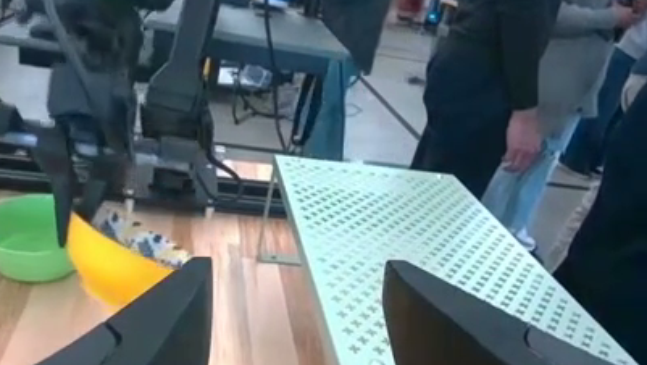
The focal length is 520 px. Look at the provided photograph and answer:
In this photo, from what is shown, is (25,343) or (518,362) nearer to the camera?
(518,362)

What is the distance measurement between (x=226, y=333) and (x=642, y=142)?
801mm

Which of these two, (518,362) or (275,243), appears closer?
(518,362)

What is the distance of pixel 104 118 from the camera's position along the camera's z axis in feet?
1.238

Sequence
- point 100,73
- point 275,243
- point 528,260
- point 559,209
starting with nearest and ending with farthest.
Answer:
point 100,73, point 528,260, point 275,243, point 559,209

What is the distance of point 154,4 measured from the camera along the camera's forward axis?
0.430m

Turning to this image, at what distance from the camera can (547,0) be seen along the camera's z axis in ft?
4.053

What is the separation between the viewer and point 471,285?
0.435 metres

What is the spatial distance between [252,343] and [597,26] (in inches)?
86.55

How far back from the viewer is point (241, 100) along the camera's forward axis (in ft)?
11.628

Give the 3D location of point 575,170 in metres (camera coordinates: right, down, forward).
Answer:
(1.487, -0.071, 3.371)

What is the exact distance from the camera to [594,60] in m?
2.314

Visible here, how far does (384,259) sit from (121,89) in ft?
0.810

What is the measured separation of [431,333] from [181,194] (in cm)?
65.0

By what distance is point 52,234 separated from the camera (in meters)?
0.565

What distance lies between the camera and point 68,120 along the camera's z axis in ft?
1.251

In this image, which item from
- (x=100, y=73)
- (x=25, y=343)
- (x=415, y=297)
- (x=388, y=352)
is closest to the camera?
(x=415, y=297)

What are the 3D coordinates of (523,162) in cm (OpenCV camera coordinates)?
(48.8, -4.9, 137.9)

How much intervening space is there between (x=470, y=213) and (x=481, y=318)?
0.493 metres

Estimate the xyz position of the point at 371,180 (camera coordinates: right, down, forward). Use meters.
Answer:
(0.050, -0.002, 0.586)

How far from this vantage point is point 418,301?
91 millimetres

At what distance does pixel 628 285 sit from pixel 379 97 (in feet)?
8.870

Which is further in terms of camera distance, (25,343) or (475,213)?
(475,213)
